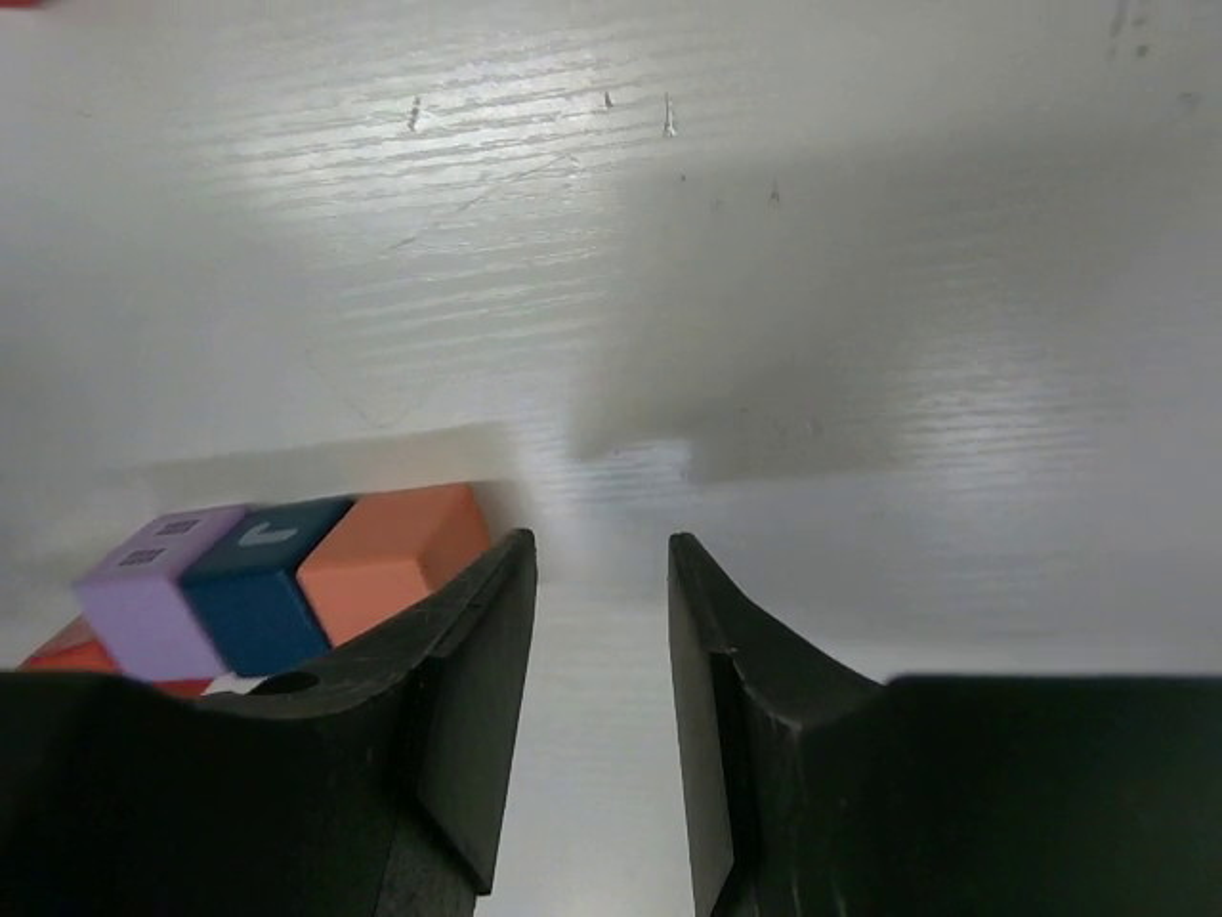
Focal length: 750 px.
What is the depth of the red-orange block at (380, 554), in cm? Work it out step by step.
Actual size ≈ 4.0 cm
Edge pixels: (308, 596), (474, 501)
Size in the image = √((474 - 308)² + (596 - 501)²) = 191 px
Depth = focal length · actual size / size in the image = 750 · 4.0 / 191 = 15.7 cm
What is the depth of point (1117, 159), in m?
0.12
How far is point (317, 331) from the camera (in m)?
0.16
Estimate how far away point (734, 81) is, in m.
0.12
